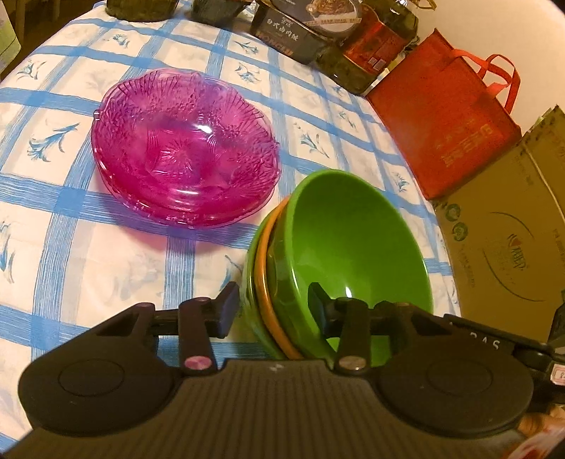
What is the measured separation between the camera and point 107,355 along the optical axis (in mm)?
55

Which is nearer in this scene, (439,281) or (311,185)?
(311,185)

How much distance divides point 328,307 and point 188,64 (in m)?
0.389

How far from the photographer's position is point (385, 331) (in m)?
0.094

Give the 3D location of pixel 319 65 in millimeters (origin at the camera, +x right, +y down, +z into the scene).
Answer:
(111, -398, 571)

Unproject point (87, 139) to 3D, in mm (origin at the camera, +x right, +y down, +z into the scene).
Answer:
(-193, -86, 210)

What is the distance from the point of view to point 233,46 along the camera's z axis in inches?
16.58

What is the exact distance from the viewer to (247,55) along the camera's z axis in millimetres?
425

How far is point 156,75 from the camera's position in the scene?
227 millimetres

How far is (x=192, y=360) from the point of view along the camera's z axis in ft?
0.202

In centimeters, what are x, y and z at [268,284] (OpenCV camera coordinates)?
(-0.4, 3.2, 13.8)

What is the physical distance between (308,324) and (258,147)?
203 millimetres

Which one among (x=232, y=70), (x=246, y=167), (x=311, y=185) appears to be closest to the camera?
(x=311, y=185)

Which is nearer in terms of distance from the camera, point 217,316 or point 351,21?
point 217,316

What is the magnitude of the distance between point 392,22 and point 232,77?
0.393 m

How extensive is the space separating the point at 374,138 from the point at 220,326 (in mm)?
522

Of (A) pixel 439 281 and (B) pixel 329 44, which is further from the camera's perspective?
(B) pixel 329 44

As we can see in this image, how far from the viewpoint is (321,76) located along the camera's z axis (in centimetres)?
53.8

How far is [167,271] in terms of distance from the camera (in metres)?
0.204

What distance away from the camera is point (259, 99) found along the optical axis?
37.2 cm

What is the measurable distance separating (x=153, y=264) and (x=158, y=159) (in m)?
0.102

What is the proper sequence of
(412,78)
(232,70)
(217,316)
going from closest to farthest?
(217,316), (232,70), (412,78)

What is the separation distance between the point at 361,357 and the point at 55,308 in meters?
0.210
